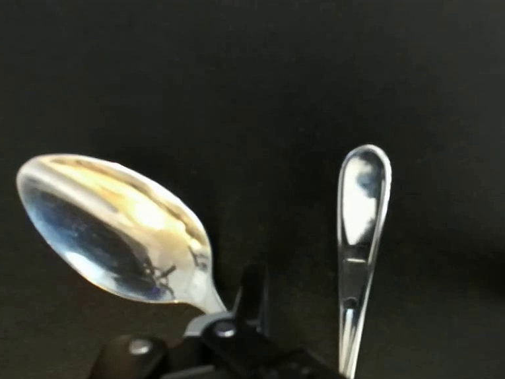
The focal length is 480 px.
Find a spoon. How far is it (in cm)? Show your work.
Pixel: (121, 228)
Endpoints: (98, 286), (151, 180)
Size in pixels = √((151 − 98)² + (286 − 180)²) = 119 px
Real size ≈ 3.6 cm
Depth = focal length × real size ÷ size in pixels = 480 × 3.6 ÷ 119 = 14.5 cm
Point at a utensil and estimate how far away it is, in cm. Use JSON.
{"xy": [367, 170], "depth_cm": 16.1}
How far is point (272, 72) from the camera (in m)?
0.155
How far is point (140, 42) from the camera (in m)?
0.153
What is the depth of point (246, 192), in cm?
16.3
